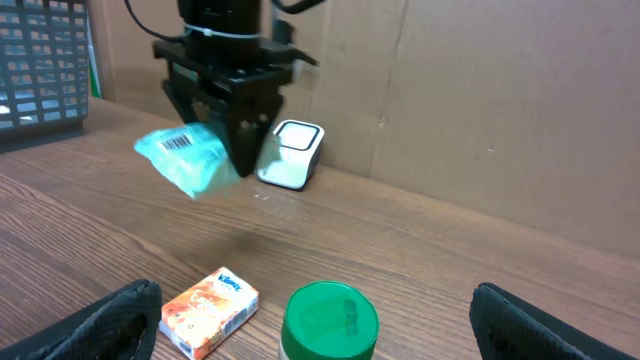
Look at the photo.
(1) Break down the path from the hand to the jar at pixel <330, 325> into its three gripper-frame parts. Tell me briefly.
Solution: About 0.8 cm to the right, 10.6 cm down and 8.3 cm forward.
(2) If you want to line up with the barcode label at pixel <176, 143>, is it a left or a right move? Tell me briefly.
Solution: From what I can see, left.
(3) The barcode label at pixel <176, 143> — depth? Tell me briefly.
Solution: The depth is 23.7 cm.
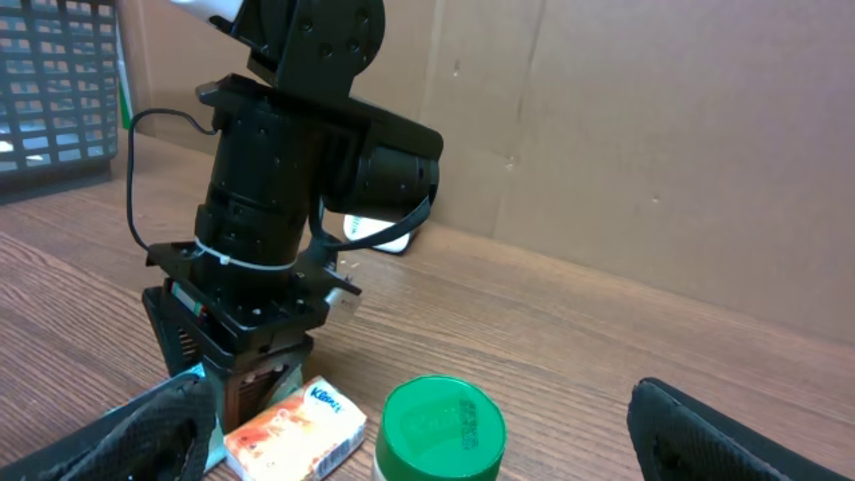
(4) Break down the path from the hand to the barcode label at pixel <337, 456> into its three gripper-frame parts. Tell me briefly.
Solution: About 5.5 cm to the left, 16.6 cm down and 11.8 cm forward.
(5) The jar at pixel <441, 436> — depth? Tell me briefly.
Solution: The depth is 21.3 cm.
